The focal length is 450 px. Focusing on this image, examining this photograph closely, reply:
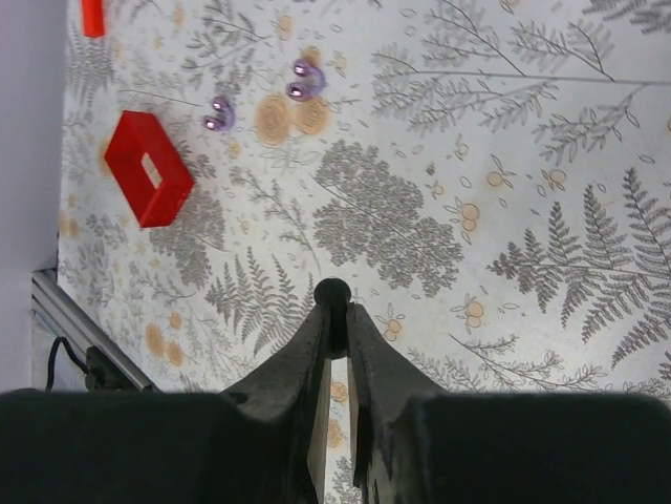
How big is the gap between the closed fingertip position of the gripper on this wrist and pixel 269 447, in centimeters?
10.2

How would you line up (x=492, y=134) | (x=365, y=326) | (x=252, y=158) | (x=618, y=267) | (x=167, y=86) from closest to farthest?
(x=365, y=326)
(x=618, y=267)
(x=492, y=134)
(x=252, y=158)
(x=167, y=86)

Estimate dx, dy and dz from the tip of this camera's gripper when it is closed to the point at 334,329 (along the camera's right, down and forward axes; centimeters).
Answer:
(-0.1, 0.4, -0.9)

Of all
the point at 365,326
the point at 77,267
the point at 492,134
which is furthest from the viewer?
the point at 77,267

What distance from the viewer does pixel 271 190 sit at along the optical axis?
0.37 meters

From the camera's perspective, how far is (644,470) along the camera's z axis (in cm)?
2.9

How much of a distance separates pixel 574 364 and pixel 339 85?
0.764 ft

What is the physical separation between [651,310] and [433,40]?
19.2cm

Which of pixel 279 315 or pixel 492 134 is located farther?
pixel 279 315

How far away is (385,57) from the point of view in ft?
0.97

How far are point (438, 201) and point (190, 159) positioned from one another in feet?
0.85

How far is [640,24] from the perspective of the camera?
8.29 inches

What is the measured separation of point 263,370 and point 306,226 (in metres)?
0.27

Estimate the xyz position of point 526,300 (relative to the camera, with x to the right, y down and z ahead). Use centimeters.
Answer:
(11.0, 2.8, 25.9)

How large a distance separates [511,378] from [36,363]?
80.5 cm

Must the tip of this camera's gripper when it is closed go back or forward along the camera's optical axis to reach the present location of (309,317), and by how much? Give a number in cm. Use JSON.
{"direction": "back", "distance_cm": 2.4}

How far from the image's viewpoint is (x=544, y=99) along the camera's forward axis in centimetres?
24.0

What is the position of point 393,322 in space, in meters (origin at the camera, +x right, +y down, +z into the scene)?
(0.041, 0.050, 0.317)

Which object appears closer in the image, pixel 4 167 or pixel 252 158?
pixel 252 158

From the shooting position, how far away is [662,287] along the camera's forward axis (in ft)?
0.71

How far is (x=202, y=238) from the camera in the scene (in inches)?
17.29

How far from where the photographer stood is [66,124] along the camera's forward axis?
0.59m

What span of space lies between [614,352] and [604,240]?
0.06m

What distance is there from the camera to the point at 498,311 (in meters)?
0.27

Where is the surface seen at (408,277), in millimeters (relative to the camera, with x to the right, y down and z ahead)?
(49, 17, 305)

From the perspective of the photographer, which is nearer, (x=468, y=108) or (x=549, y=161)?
(x=549, y=161)

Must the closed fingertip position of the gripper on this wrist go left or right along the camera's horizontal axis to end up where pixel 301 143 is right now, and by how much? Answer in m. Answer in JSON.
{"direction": "left", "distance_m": 0.027}
